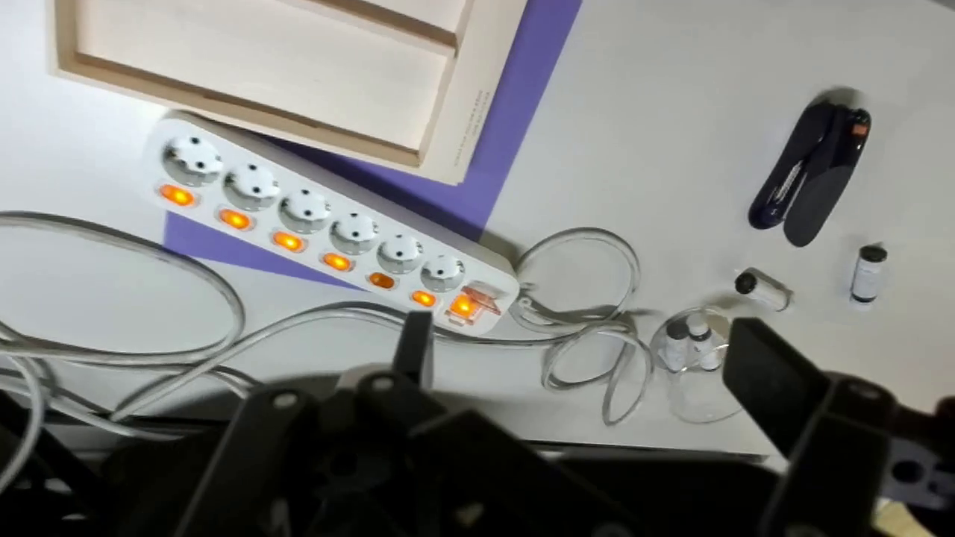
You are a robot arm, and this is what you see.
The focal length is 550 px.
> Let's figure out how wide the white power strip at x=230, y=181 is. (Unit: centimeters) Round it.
8 cm
